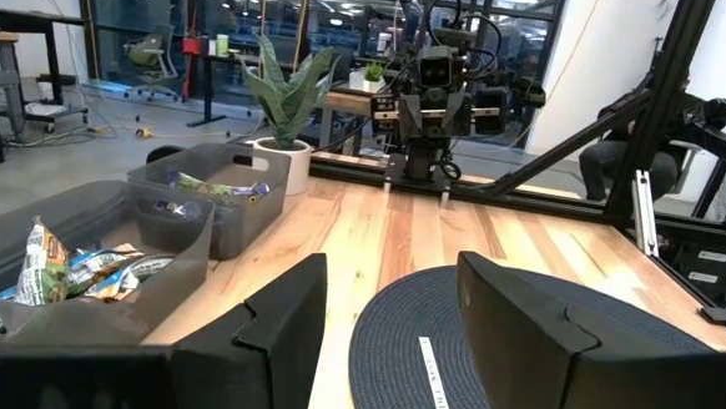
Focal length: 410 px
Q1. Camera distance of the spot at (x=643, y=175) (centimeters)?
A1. 69.2 centimeters

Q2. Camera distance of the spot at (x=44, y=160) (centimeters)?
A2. 316.4 centimeters

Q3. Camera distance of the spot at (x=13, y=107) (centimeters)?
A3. 339.9 centimeters

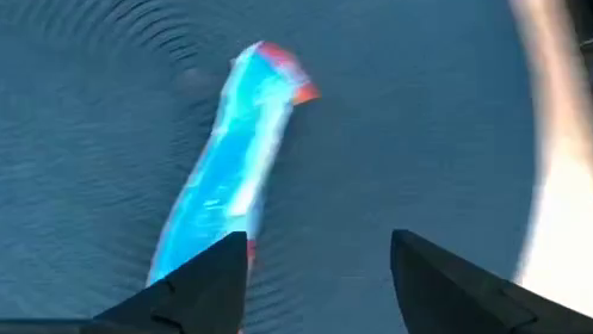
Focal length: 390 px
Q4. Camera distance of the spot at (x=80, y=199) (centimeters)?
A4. 16.0 centimeters

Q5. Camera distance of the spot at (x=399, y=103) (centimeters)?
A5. 20.3 centimeters

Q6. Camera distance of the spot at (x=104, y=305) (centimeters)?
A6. 15.5 centimeters

